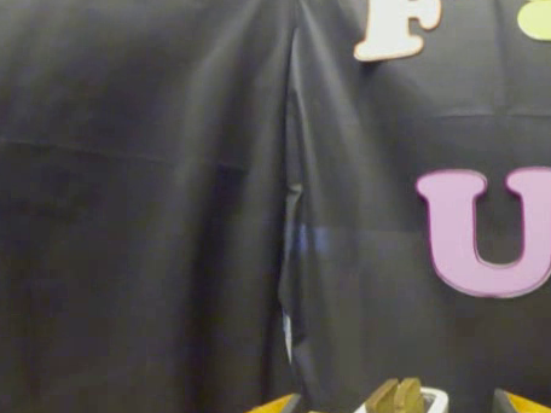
the spot at x=233, y=391-the spot at x=241, y=3 closer to camera = spot at x=233, y=391
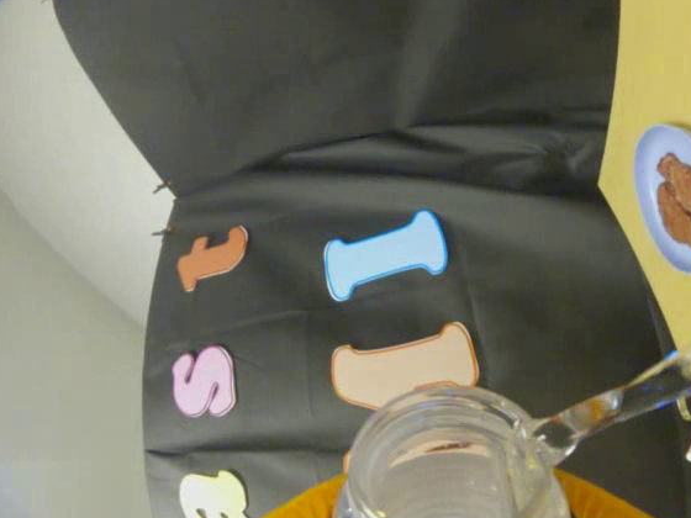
the spot at x=444, y=216-the spot at x=374, y=121 closer to camera = spot at x=444, y=216
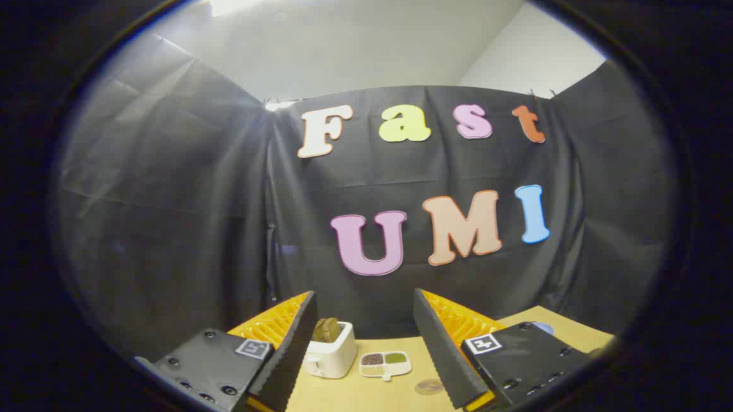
the spot at x=259, y=124-the white toaster @ x=332, y=355 closer to camera = white toaster @ x=332, y=355
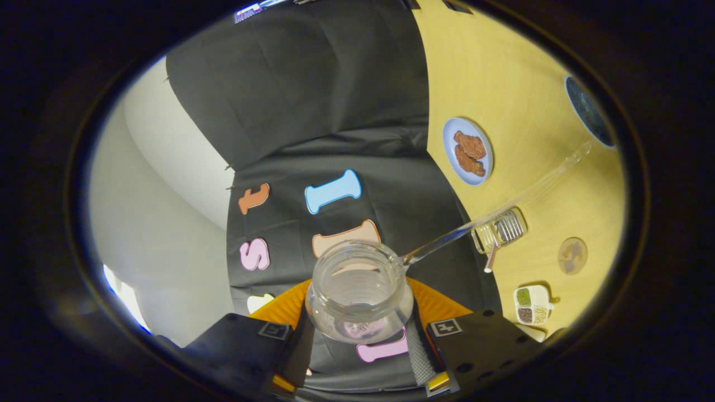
the spot at x=391, y=75-the spot at x=310, y=107 closer to camera = spot at x=391, y=75
